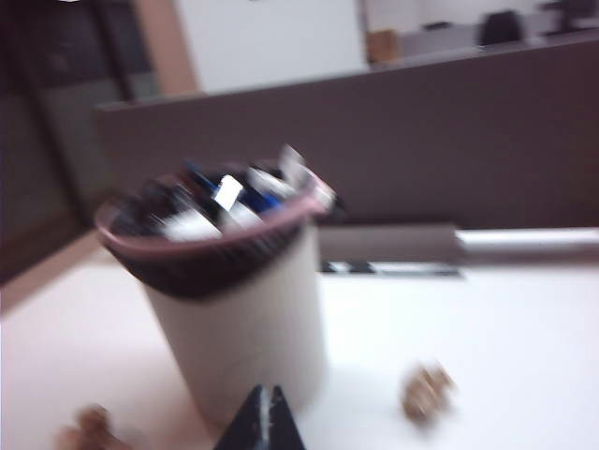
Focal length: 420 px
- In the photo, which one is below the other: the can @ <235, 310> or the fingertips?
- In the photo, the fingertips are below the can @ <235, 310>.
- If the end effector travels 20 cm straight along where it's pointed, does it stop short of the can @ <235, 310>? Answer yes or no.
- yes
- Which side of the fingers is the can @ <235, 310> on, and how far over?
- Just about 66 mm to the left.
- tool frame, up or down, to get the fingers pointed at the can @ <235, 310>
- It's down.
